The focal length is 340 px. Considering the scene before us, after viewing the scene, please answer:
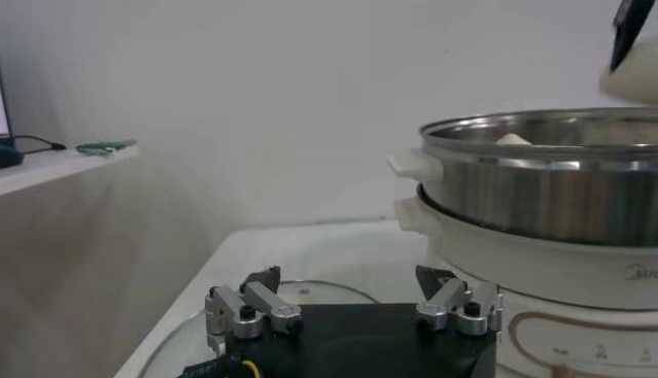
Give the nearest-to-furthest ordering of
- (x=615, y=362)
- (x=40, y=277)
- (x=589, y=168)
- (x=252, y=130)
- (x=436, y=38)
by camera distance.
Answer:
(x=589, y=168)
(x=615, y=362)
(x=436, y=38)
(x=252, y=130)
(x=40, y=277)

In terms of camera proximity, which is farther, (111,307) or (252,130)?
(111,307)

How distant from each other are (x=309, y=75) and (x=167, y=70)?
27.9cm

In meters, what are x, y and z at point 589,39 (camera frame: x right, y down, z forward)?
(0.473, -0.271, 0.607)

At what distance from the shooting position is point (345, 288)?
0.472 metres

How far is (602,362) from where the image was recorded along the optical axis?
0.849ft

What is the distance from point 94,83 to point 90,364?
2.361 ft

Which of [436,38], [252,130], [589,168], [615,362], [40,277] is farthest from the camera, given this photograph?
[40,277]

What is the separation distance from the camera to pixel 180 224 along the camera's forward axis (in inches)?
29.67

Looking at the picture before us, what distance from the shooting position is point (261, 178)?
0.714m

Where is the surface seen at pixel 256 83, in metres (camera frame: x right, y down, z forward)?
(-0.140, -0.204, 0.660)

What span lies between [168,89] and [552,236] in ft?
2.244

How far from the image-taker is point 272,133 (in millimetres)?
686

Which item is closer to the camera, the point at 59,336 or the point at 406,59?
the point at 406,59

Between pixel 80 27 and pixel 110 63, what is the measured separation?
7.9 centimetres

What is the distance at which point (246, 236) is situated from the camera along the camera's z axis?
0.696 metres

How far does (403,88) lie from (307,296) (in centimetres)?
42.3

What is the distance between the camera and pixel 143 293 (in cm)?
81.1

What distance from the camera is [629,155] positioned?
8.57 inches

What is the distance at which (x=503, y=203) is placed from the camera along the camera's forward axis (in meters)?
0.268

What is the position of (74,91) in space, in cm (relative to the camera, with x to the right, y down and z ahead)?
(-51.3, -19.7, 68.1)

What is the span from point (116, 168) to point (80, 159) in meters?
0.273

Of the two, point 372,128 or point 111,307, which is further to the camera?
point 111,307
